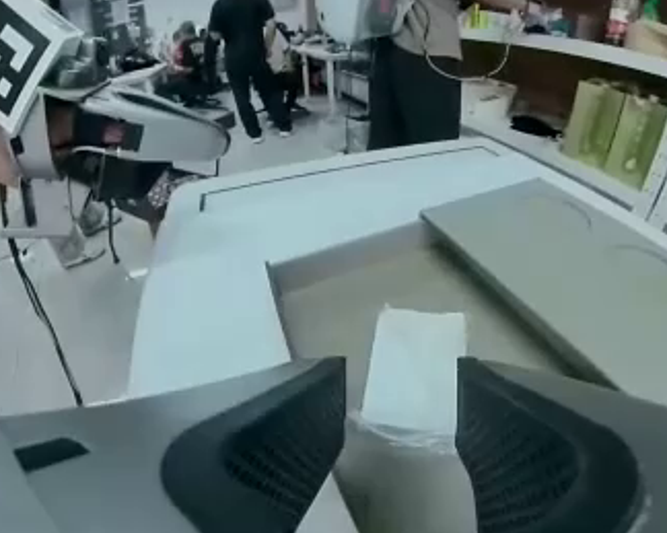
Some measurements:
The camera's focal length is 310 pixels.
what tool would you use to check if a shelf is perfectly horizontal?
a spirit level
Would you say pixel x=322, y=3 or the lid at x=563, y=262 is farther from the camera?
pixel x=322, y=3
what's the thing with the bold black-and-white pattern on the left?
it's a square marker with a blocky black-and-white pattern, a bit like a tracking tag.
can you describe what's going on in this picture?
a gripper with two dark, ribbed fingers is positioned around a small white packet over a white and grey surface with a recessed area. behind it is a busy room with several people, tables and shelves full of stuff. there's also some equipment with a black-and-white square marker over on the left.
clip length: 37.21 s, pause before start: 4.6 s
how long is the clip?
the clip is 37.21 s long.
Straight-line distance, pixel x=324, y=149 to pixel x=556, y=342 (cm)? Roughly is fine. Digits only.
266
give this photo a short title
gripper reaching for a white packet
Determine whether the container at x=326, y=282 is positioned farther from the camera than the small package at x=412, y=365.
Yes.
